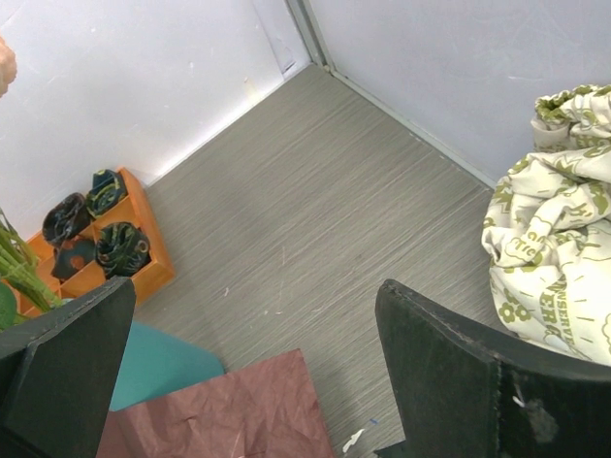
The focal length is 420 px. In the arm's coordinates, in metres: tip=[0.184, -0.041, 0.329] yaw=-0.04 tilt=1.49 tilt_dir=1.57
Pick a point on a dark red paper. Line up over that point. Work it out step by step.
Dark red paper: at (240, 419)
Going straight down, the gripper lands at: (410, 435)
Gap right in the image ~ -0.125 m
Gap up in the image ~ 0.008 m
Image right, in the arm's axes = (cos(yaw), sin(yaw)) = (cos(-0.04), sin(-0.04)) = (0.999, -0.040)
Image up, in the arm's axes = (-sin(yaw), cos(yaw)) = (0.040, 0.999)
Move = gap right * image right + gap up * image up = -0.125 * (0.999, -0.040) + 0.008 * (0.040, 0.999) = (-0.125, 0.013) m
Target = tip + move = (0.184, -0.041) + (-0.125, 0.013) = (0.059, -0.028) m
Distance to move = sqrt((-0.125)**2 + 0.013**2) = 0.126 m
Already lined up (within 0.02 m)? 0.126 >= 0.02, so no
